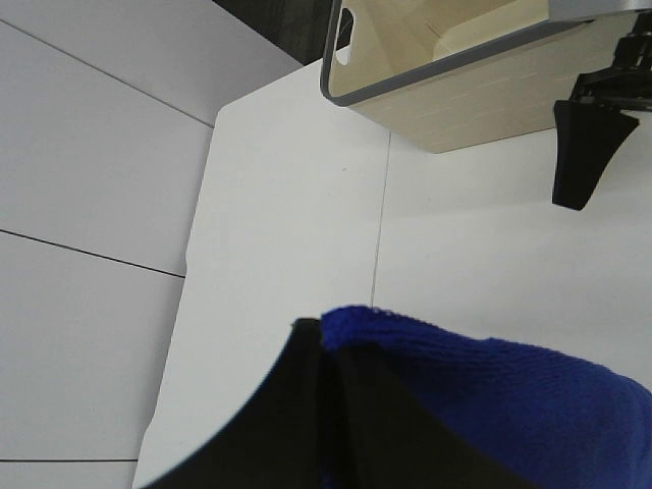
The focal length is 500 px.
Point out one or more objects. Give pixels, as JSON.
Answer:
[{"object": "towel", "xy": [489, 408]}]

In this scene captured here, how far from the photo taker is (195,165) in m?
1.26

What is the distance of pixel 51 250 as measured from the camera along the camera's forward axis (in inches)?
39.25

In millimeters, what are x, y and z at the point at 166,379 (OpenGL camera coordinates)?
(-342, -342, -1101)

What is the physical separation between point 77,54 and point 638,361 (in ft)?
3.68

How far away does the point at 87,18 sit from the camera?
109.4 centimetres

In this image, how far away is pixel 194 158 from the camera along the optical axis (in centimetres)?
125.9

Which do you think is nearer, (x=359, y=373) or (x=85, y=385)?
(x=359, y=373)

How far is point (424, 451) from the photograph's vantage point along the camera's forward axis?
0.219ft

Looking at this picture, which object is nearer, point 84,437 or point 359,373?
point 359,373

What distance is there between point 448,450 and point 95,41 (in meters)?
1.23

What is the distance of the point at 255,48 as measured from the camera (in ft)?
4.75

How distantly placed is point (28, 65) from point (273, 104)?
488 mm

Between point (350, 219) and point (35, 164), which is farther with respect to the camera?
point (35, 164)

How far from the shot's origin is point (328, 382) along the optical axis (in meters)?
0.11

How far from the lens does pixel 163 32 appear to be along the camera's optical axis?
123.0 centimetres

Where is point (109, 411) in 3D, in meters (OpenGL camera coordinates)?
(-0.442, -0.390, -1.047)

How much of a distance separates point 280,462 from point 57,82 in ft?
3.80
